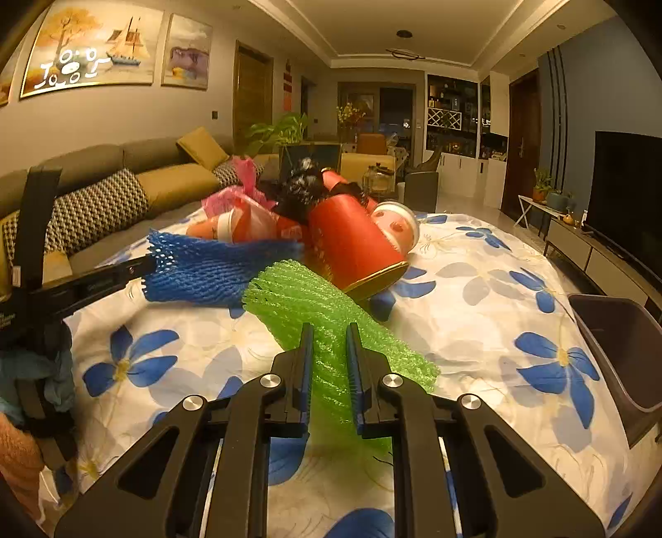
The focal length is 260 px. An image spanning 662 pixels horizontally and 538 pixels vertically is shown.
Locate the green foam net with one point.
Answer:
(315, 306)

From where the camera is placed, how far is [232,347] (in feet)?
0.591

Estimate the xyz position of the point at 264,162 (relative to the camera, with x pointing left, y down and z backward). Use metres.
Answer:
(0.620, -1.027, -2.169)

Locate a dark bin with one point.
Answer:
(617, 352)

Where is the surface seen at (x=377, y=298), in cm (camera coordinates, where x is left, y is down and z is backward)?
(-4.2, 2.3, -22.7)

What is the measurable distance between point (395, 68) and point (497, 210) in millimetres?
3121

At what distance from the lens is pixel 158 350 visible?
16.5cm

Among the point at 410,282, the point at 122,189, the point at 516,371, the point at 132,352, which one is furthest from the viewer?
the point at 122,189

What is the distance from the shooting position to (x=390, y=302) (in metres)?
0.219

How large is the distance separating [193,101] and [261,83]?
4.574ft

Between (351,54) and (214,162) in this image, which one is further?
(351,54)

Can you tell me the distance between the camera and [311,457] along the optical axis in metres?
0.108

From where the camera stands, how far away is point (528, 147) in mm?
2467

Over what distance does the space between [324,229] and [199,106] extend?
2535 mm

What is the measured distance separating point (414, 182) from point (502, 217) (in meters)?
2.036

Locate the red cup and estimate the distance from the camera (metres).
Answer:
(352, 244), 0.201 metres

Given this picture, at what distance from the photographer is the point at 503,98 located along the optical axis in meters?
2.709

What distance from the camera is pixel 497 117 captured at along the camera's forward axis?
2934 mm

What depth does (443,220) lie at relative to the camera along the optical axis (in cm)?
42.1

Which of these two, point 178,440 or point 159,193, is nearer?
point 178,440
